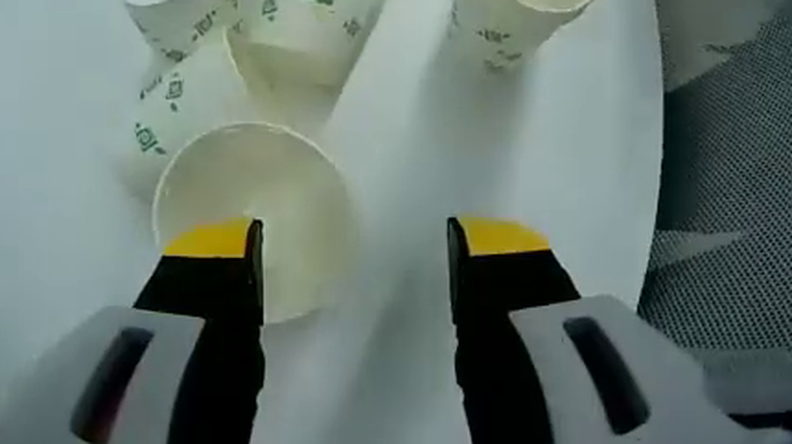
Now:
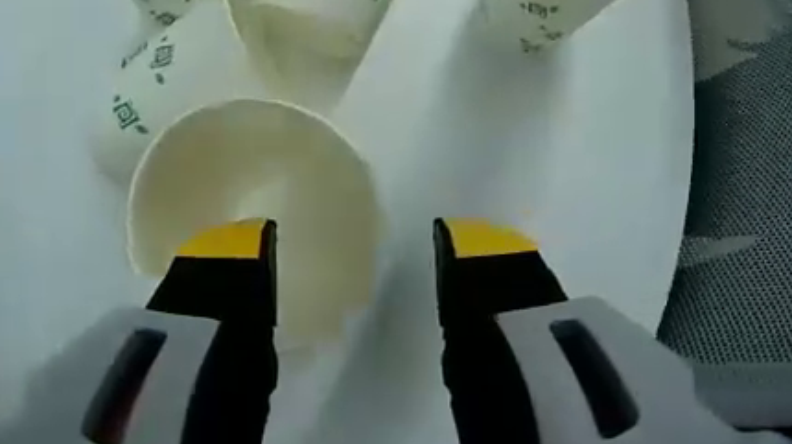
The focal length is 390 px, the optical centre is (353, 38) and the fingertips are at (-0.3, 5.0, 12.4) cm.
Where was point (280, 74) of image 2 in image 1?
[274, 99]
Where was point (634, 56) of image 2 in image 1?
[597, 68]
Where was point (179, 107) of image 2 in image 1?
[191, 132]
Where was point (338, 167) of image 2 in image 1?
[324, 181]
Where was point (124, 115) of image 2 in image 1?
[144, 139]
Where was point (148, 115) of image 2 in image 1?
[165, 139]
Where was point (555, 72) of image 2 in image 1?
[520, 88]
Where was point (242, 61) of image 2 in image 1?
[241, 91]
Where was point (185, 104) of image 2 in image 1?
[195, 129]
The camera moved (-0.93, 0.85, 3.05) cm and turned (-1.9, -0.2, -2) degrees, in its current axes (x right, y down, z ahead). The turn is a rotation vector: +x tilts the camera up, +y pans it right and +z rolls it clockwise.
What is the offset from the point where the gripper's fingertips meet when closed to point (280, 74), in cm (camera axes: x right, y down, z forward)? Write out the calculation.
Same point in image 1: (274, 99)
Lens distortion: small
With the camera's turn undone = (274, 99) rotated by (1.9, 0.2, 2) degrees = (274, 83)
Disparity in y = 83 - 74 = 9 px, too small to triangulate
Depth ≈ 20.2 cm
Right of the camera = (x - centre x) · depth / focal length = (280 - 353) · 20.2 / 390 = -3.8 cm
Down from the camera = (y - centre y) · depth / focal length = (74 - 38) · 20.2 / 390 = 1.9 cm
Offset = (right, down, depth) - fingertips = (-3.8, 1.9, 20.2) - (-0.3, 5.0, 12.4) = (-3.5, -3.1, 7.8) cm
If I closed now, would that point be between the fingertips? no
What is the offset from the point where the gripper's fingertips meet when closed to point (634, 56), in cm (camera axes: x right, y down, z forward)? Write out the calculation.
Same point in image 1: (597, 68)
Lens distortion: too large to triangulate
Depth ≈ 21.1 cm
Right of the camera ≈ 18.8 cm
Down from the camera ≈ 1.2 cm
Offset = (right, down, depth) - fingertips = (18.8, 1.2, 21.1) - (-0.3, 5.0, 12.4) = (19.1, -3.8, 8.7) cm
If I closed now, would that point be between the fingertips? no
